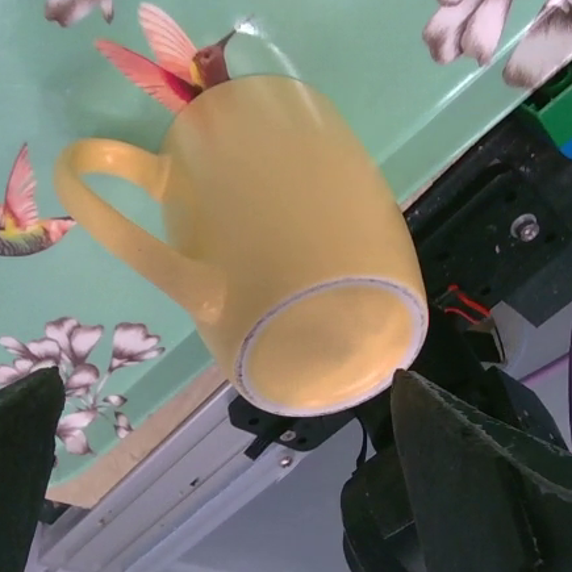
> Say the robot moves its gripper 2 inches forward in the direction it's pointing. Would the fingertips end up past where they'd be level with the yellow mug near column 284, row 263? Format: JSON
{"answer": true}
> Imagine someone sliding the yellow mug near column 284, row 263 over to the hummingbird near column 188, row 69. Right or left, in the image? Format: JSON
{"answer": "left"}
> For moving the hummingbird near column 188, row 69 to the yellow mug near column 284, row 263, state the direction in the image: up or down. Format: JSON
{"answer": "down"}
